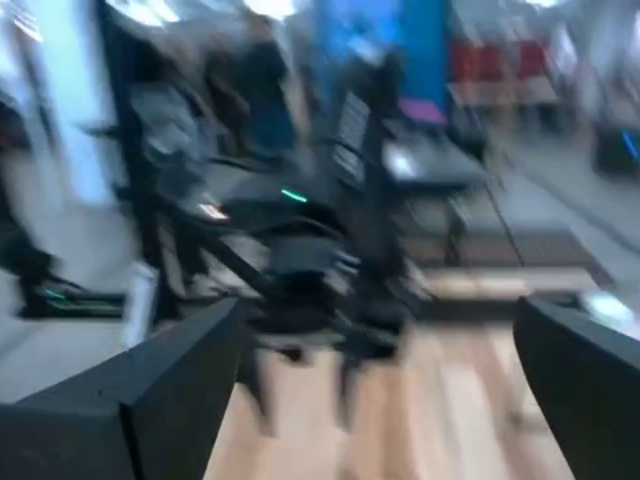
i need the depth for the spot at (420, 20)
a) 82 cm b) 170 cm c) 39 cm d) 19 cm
a) 82 cm
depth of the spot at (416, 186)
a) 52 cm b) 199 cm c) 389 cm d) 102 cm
d) 102 cm
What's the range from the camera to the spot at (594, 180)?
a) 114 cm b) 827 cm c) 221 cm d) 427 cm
d) 427 cm
